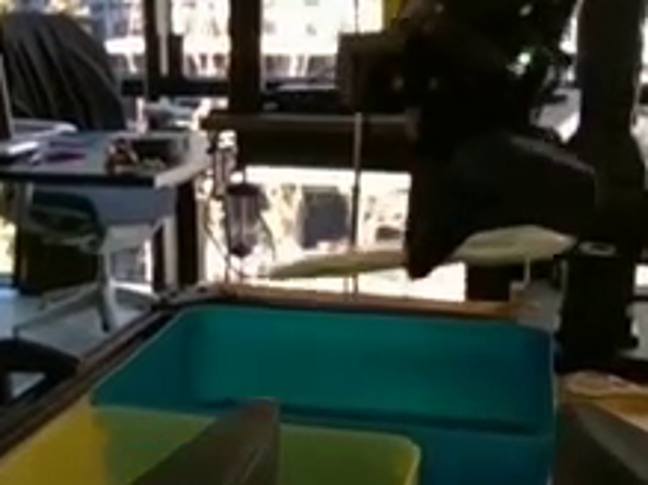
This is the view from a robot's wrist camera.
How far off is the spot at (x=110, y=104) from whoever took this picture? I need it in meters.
2.94
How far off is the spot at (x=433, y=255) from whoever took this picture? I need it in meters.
0.53
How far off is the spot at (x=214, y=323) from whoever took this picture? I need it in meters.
0.68
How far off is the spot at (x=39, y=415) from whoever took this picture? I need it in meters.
0.63
